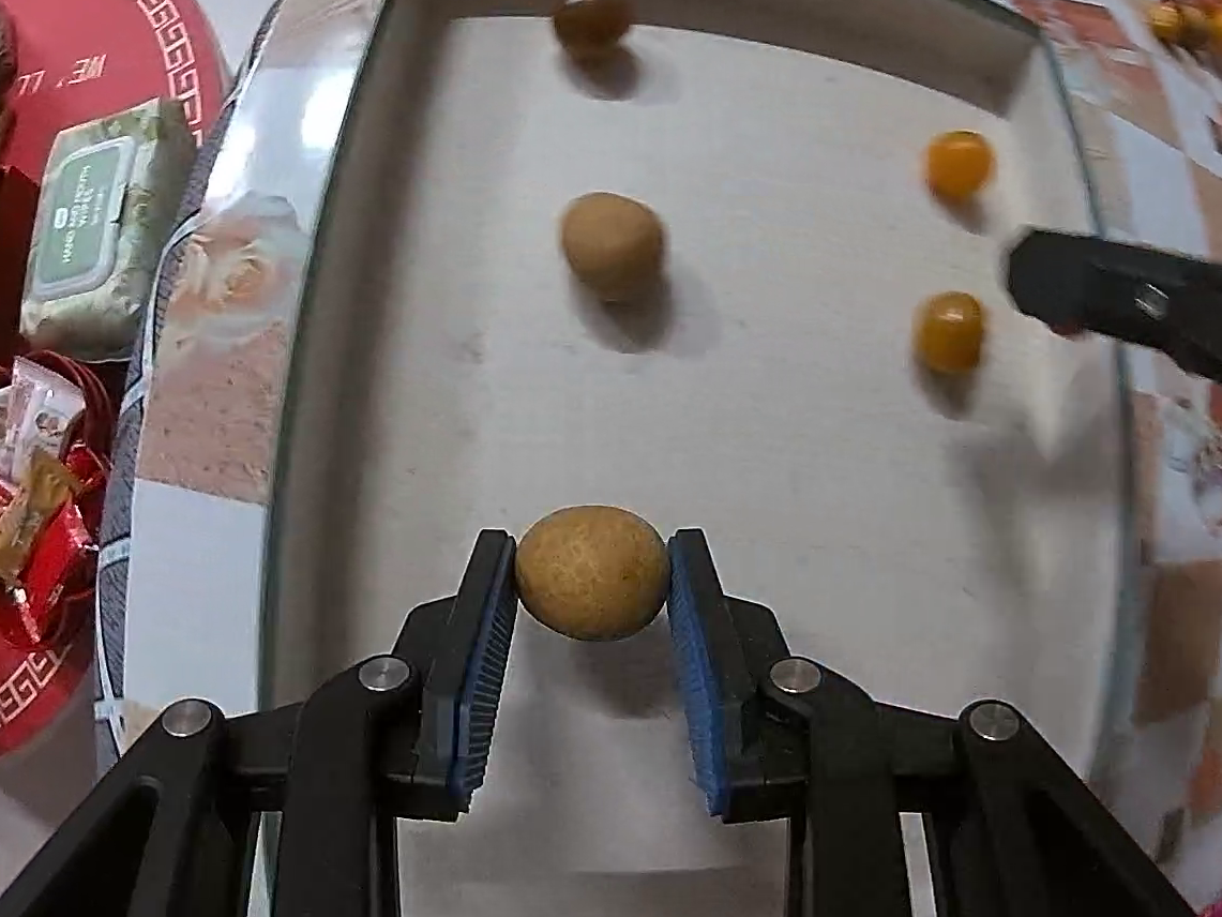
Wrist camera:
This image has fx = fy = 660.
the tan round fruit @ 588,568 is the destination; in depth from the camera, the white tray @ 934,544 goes closer
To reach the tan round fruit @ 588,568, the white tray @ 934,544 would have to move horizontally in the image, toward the left.
